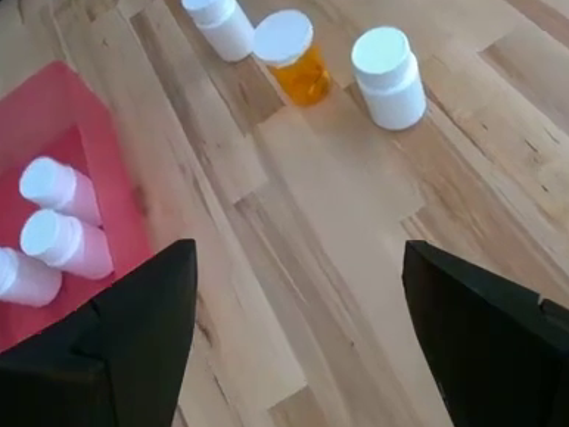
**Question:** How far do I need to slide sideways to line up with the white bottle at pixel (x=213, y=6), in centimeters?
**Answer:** 5.1 centimeters to the left

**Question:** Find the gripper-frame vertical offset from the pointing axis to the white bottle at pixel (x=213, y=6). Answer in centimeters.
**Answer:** 4.8 centimeters up

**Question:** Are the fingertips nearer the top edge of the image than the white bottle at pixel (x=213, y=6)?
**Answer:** no

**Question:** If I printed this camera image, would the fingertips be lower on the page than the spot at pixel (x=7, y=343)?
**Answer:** no

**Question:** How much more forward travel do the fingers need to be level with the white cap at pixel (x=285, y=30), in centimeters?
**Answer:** 26.0 centimeters

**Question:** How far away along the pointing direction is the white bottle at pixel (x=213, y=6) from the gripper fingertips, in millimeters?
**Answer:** 309 millimeters

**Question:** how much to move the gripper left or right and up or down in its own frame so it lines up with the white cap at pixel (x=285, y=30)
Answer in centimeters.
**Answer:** 0.5 centimeters to the right, 3.3 centimeters up

